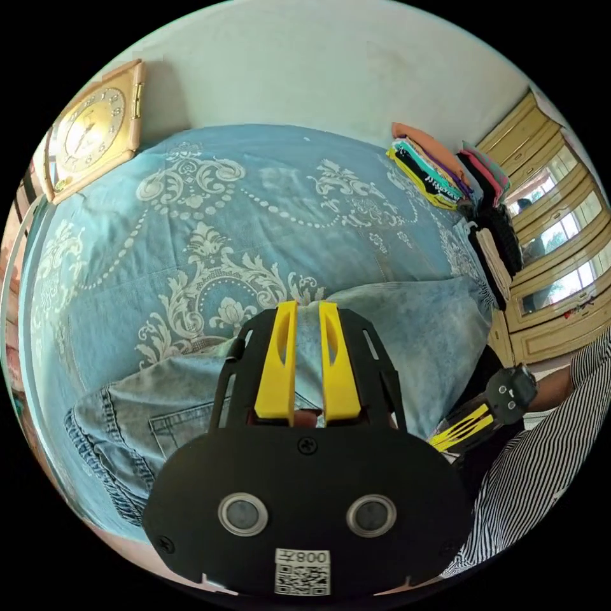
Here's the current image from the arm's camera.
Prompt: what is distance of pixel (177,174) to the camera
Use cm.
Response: roughly 30.7 centimetres

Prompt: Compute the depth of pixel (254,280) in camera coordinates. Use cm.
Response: roughly 29.9 centimetres

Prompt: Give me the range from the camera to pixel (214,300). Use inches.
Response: roughly 10.5 inches

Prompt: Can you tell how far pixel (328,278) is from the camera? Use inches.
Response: roughly 13.6 inches

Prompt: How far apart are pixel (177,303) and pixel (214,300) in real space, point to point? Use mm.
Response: roughly 64 millimetres

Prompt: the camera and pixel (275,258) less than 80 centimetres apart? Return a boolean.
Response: true

